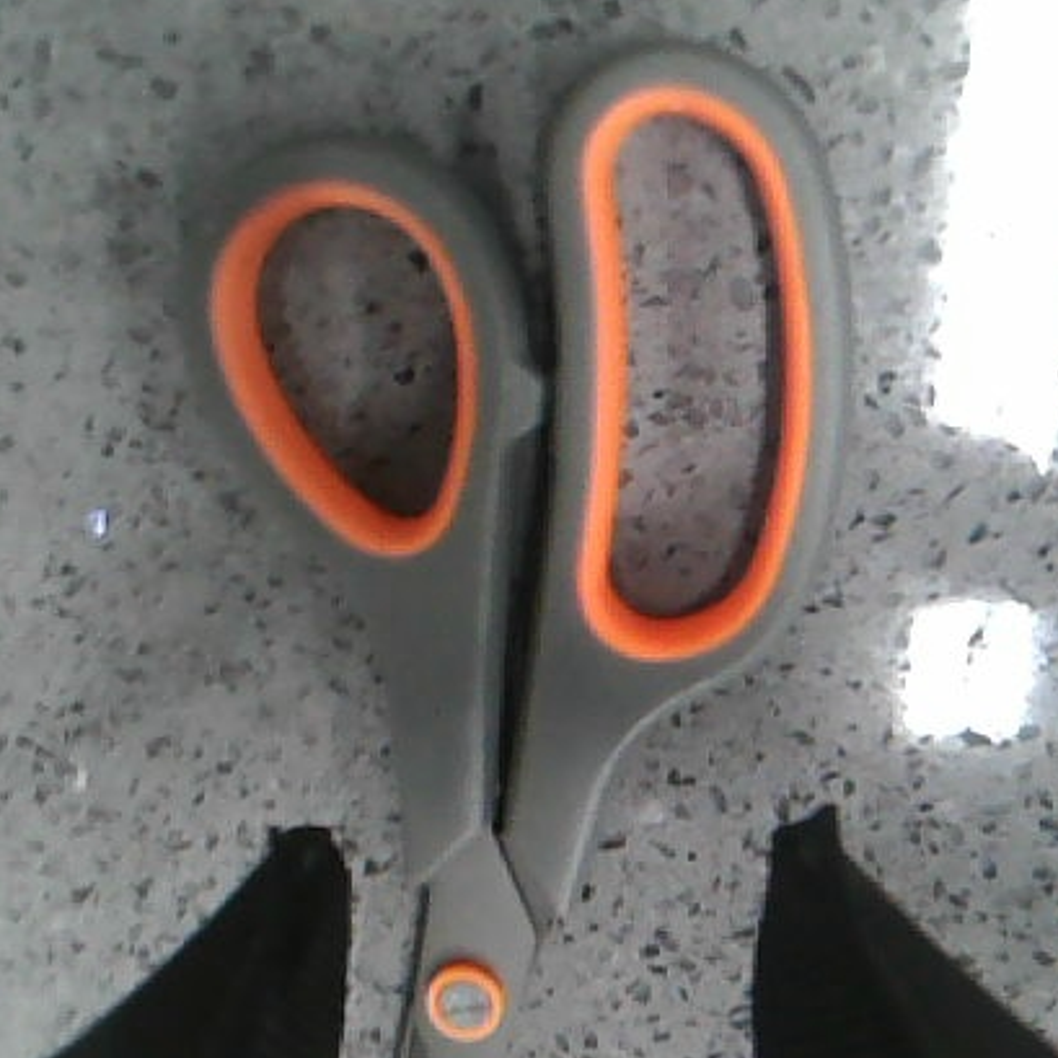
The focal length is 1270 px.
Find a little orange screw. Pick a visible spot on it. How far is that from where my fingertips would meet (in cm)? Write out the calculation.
Where the fingertips would meet: pixel (553, 924), depth ≈ 11.6 cm
Little orange screw: pixel (466, 1004), depth ≈ 17.1 cm
Forward = object depth - fingertip depth = 17.1 - 11.6 = 5.5 cm
Right of the fingertips ≈ -1.2 cm
Down from the fingertips ≈ 2.6 cm
Straight-line distance = sqrt(forward^2 + right^2 + down^2) = sqrt(5.5^2 + (-1.2)^2 + 2.6^2) = 6.2 cm
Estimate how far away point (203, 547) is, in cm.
16.8
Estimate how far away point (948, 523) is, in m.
0.156
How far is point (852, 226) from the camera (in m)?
0.148
